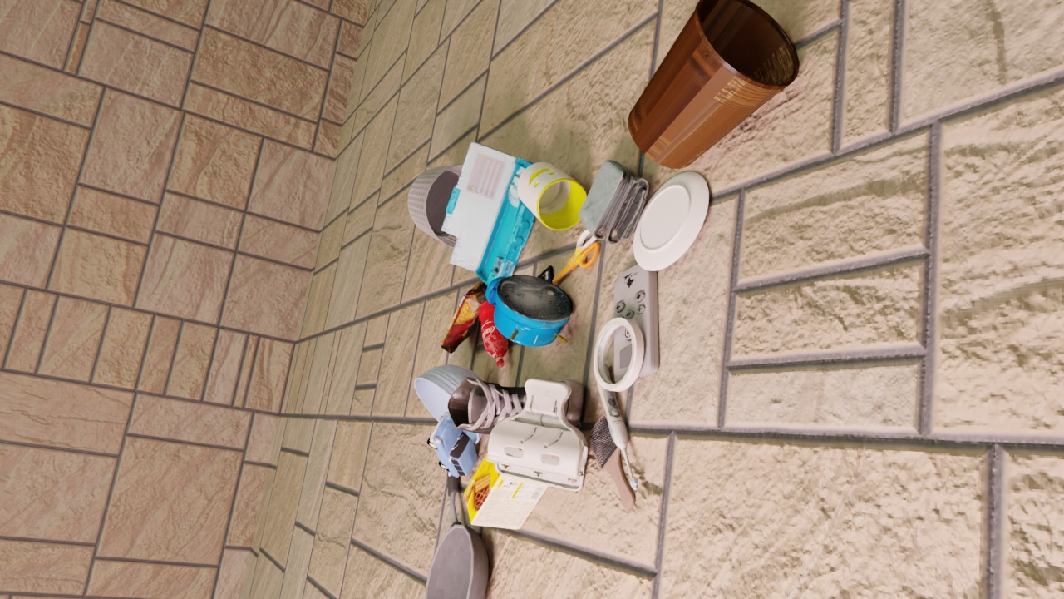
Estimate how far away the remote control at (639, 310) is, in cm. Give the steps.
Opposite edges: (639, 266), (639, 376)
Physical size across the line of sight ≈ 14.0 cm
Size in the image = 376 − 266 = 110 px
Focal length ≈ 760 px
Distance = focal length × physical size / size in the image = 760 × 14.0 / 110 = 96.7 cm
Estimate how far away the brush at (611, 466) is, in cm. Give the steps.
Opposite edges: (593, 425), (631, 508)
Physical size across the line of sight ≈ 11.5 cm
Size in the image = √((631 − 593)² + (508 − 425)²) = 91 px
Distance = focal length × physical size / size in the image = 760 × 11.5 / 91 = 96.0 cm
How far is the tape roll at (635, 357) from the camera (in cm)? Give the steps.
Opposite edges: (618, 317), (618, 392)
Physical size across the line of sight ≈ 9.5 cm
Size in the image = 392 − 317 = 75 px
Distance = focal length × physical size / size in the image = 760 × 9.5 / 75 = 96.3 cm
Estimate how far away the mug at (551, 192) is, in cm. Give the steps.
Opposite edges: (518, 178), (579, 221)
Physical size across the line of sight ≈ 11.7 cm
Size in the image = √((579 − 518)² + (221 − 178)²) = 75 px
Distance = focal length × physical size / size in the image = 760 × 11.7 / 75 = 118.6 cm
